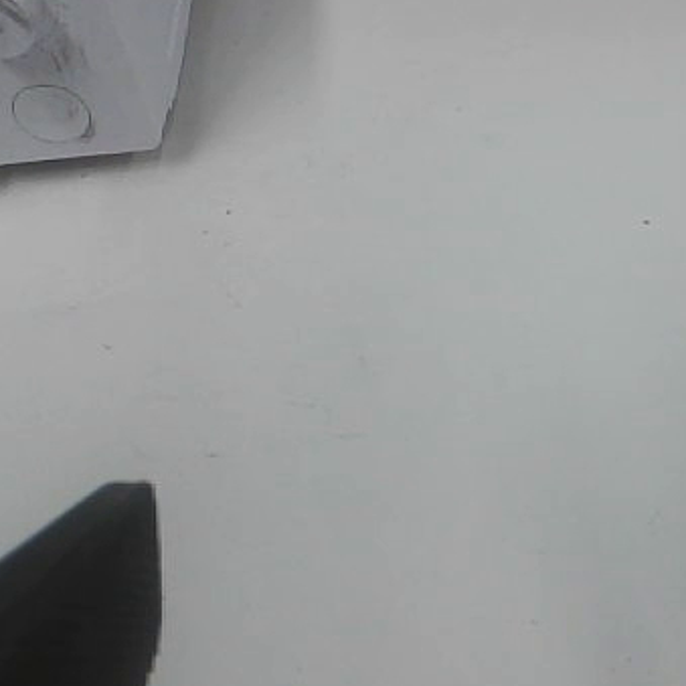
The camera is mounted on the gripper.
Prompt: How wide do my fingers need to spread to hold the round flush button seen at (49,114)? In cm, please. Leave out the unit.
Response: 3.6

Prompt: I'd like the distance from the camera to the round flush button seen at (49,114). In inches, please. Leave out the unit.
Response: 19.5

